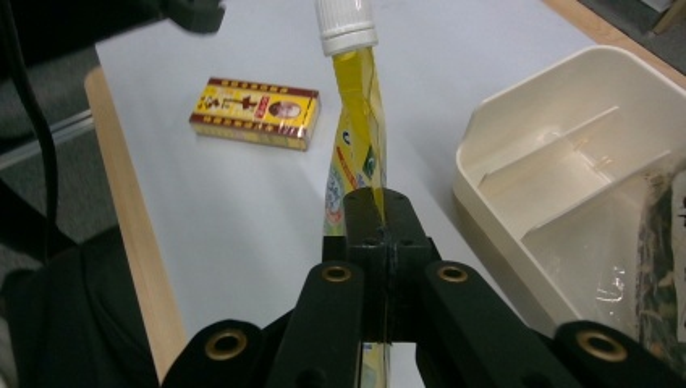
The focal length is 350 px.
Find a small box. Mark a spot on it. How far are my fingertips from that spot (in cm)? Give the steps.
Where the fingertips would meet: pixel (369, 214), depth: about 11.2 cm
Small box: pixel (256, 112), depth: about 34.2 cm
Ahead = object depth - fingertip depth = 34.2 - 11.2 = 23.0 cm
Right of the fingertips: about -9.2 cm
Down from the fingertips: about -8.6 cm
Straight-line distance = sqrt(ahead^2 + right^2 + down^2) = sqrt(23.0^2 + (-9.2)^2 + (-8.6)^2) = 26.2 cm
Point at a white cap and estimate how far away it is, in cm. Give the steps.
Pixel: (338, 21)
Edges: (321, 28), (370, 17)
Span in the image = sqrt((370 - 321)^2 + (28 - 17)^2) = 50 px
Actual span: about 1.3 cm
Depth = focal length * actual span / span in the image = 350 * 1.3 / 50 = 9.1 cm
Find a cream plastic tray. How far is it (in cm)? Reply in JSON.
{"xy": [568, 139], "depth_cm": 27.5}
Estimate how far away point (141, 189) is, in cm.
33.9
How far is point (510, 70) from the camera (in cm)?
37.2
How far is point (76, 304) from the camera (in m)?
0.380
